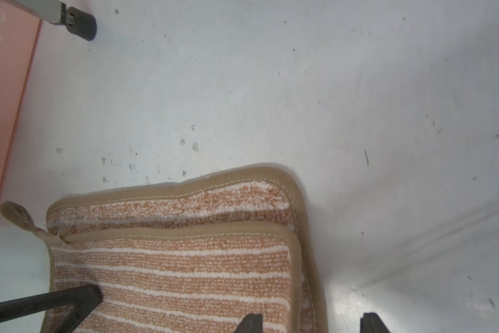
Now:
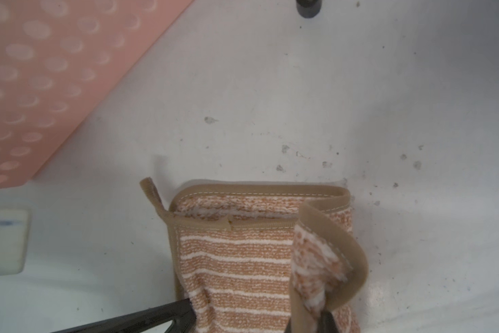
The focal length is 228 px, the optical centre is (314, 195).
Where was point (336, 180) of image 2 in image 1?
[141, 180]
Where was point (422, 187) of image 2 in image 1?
[205, 169]
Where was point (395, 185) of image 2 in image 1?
[183, 173]
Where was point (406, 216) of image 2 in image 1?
[200, 204]
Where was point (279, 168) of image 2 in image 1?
[104, 179]
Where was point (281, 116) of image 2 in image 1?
[95, 132]
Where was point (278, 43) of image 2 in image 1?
[81, 70]
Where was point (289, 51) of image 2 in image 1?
[88, 73]
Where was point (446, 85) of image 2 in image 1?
[198, 54]
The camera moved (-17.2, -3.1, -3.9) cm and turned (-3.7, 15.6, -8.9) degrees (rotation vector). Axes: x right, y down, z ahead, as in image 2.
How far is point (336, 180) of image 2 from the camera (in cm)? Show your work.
Match in image 1: (141, 180)
Lens distortion: small
Without the rotation = (141, 180) rotated by (3.7, -15.6, 8.9) degrees = (19, 117)
Disparity in x = 19 − 336 = -317 px
Pixels from centre = 19 − 314 = -295 px
Depth = (focal length × move right − pixels from centre × move ahead) / disparity = (228 × (-17.2) − (-295) × (-3.9)) / (-317) = (-3921.6 − 1150.5) / (-317) = -5072.1 / (-317) = 16.0 cm
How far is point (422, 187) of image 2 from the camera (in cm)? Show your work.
Match in image 1: (205, 169)
Lens distortion: small
Without the rotation = (205, 169) rotated by (3.7, -15.6, 8.9) degrees = (121, 122)
Disparity in x = 121 − 422 = -301 px
Pixels from centre = 121 − 314 = -193 px
Depth = (focal length × move right − pixels from centre × move ahead) / disparity = (228 × (-17.2) − (-193) × (-3.9)) / (-301) = (-3921.6 − 752.7) / (-301) = -4674.3 / (-301) = 15.5 cm
